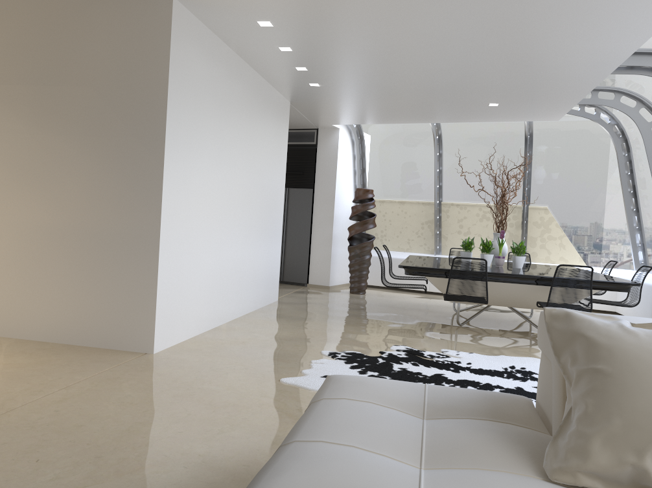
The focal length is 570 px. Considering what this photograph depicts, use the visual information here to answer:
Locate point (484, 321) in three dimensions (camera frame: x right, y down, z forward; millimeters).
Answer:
(2106, 1038, 7644)

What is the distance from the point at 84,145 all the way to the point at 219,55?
1648mm

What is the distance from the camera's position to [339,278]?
10.8 metres

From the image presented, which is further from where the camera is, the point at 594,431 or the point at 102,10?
the point at 102,10

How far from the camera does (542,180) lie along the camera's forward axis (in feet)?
32.5

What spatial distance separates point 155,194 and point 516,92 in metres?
4.59

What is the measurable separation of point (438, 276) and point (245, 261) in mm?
2268

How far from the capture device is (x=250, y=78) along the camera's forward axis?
6.58 meters

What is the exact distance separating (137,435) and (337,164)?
7866mm

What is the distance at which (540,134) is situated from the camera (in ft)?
31.7

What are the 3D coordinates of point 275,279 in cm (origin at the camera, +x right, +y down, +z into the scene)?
(-72, 52, 826)

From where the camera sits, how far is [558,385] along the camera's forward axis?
1.98 m

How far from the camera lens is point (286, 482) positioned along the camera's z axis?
4.75ft

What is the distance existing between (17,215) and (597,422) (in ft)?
15.8

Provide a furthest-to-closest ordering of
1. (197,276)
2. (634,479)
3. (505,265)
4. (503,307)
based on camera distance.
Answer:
(503,307) > (505,265) > (197,276) > (634,479)

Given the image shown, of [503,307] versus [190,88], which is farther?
[503,307]

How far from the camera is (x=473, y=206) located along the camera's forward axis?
10.5m

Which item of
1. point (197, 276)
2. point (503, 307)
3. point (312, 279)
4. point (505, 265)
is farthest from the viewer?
point (312, 279)

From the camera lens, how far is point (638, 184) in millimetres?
9148

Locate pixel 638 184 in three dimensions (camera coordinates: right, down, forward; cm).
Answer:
(497, -94, 916)

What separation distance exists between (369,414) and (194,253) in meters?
3.67

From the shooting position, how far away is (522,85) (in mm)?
6617

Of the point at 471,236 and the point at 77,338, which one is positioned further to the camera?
the point at 471,236
